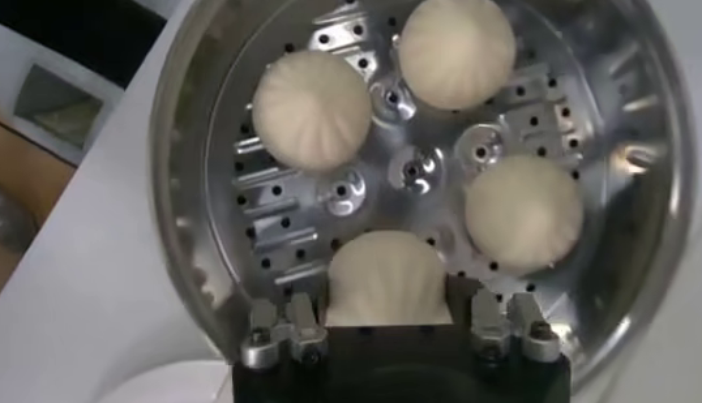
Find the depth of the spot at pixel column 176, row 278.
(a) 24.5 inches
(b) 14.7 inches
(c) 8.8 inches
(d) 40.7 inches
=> (c)
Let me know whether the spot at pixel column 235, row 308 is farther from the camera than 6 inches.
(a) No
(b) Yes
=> (b)
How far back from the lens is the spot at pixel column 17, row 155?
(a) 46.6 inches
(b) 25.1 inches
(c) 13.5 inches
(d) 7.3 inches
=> (a)
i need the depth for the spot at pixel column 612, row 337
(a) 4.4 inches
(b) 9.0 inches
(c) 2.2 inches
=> (b)
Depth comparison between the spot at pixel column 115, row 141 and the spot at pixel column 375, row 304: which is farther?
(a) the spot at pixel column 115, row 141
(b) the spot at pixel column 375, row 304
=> (a)
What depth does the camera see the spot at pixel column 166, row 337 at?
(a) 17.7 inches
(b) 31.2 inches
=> (a)
